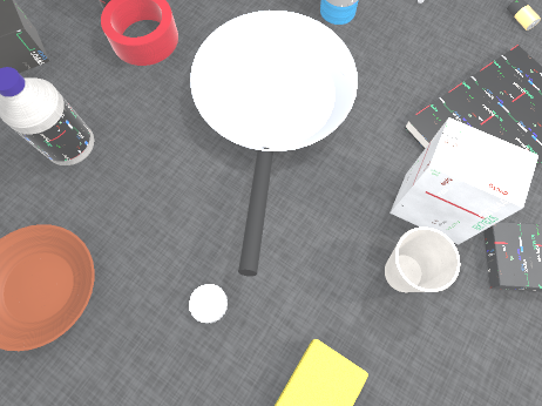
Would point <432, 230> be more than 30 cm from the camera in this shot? Yes
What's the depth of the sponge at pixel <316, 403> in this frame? 47.8 cm
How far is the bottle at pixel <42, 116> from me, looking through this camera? 50.8 cm
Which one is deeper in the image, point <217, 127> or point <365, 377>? Point <217, 127>
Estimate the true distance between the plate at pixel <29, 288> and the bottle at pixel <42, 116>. 21.5 cm
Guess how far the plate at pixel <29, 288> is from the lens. 55.7 cm
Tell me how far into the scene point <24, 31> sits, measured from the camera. 60.3 cm
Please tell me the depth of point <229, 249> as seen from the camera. 57.3 cm
